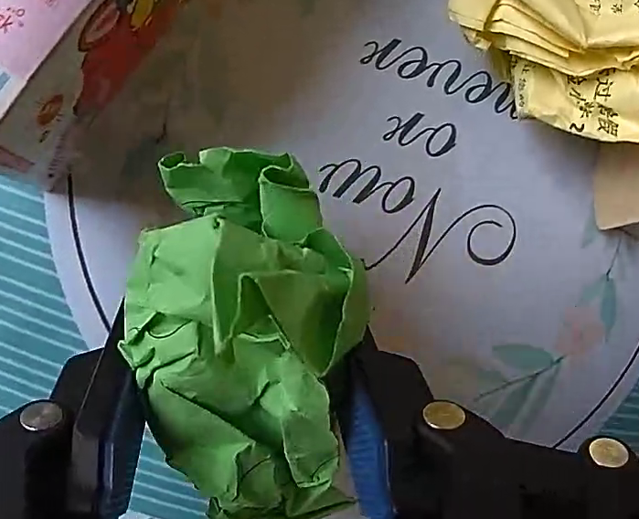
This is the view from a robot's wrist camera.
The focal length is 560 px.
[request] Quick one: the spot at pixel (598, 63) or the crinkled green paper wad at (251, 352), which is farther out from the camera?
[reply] the spot at pixel (598, 63)
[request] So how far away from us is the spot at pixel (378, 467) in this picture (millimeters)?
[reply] ~79 mm
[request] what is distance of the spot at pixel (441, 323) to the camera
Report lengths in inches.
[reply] ~5.6 in
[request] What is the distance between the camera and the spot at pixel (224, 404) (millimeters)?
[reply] ~91 mm
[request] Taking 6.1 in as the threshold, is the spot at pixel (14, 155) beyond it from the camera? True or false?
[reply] false
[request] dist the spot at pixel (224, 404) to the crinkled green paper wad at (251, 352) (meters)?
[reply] ~0.010 m
